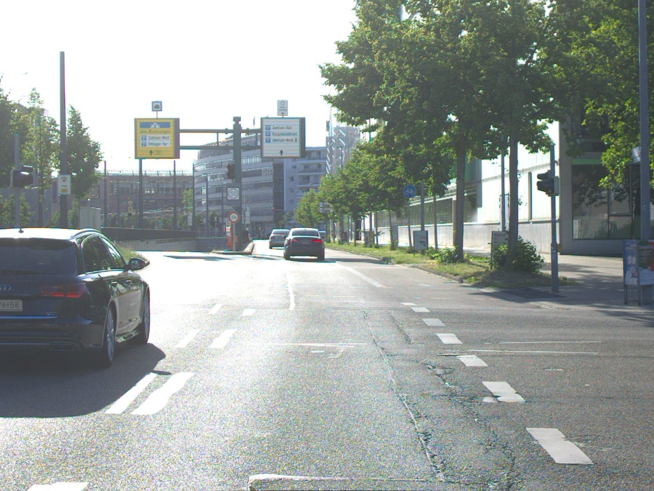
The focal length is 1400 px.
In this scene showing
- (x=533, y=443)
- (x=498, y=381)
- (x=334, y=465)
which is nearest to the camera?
(x=334, y=465)

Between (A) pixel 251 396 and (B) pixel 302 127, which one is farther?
(B) pixel 302 127

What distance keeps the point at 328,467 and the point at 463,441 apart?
1.61 m

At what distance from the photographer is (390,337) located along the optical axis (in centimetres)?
1898

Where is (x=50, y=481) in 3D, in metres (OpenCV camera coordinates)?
(-1.63, 1.38, 8.26)

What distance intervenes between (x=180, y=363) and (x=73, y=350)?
7.66ft

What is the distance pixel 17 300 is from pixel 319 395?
297 cm

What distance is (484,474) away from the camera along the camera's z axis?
8.62 metres

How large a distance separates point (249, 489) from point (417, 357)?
8082 mm

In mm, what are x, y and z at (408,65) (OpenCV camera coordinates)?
(2266, -4968, 38896)

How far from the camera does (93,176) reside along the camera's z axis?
68369 millimetres

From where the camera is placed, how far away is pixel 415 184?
63071 millimetres

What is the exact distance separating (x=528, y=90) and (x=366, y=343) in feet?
61.7

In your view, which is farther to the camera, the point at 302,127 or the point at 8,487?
the point at 302,127

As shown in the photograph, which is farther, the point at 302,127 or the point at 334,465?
the point at 302,127

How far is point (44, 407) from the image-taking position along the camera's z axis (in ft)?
37.7

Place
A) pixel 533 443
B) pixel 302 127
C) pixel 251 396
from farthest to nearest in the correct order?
pixel 302 127 → pixel 251 396 → pixel 533 443

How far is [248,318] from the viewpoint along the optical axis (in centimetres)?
2217

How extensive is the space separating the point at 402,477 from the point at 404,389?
4303 millimetres

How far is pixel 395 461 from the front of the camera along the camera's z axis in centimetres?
896

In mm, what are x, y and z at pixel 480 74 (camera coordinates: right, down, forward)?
(4301, -4735, 39164)

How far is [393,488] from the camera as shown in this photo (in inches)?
323

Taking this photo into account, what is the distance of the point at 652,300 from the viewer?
27.0 m
